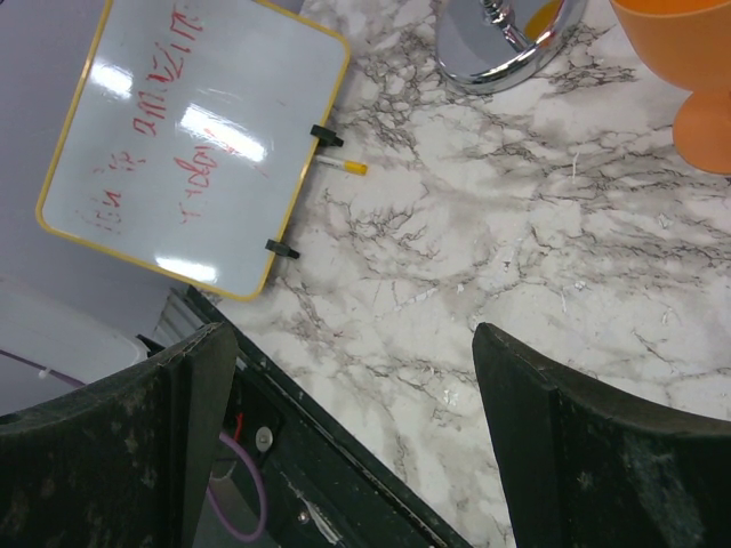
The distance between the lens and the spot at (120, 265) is 0.72 m.
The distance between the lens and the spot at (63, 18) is 0.57 m.
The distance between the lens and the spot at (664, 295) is 0.29 m.
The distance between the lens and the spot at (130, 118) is 0.53 m.
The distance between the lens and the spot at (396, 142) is 0.50 m.
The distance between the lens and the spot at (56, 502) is 0.07 m.
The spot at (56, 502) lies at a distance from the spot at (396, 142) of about 0.47 m.
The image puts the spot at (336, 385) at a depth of 0.47 m.
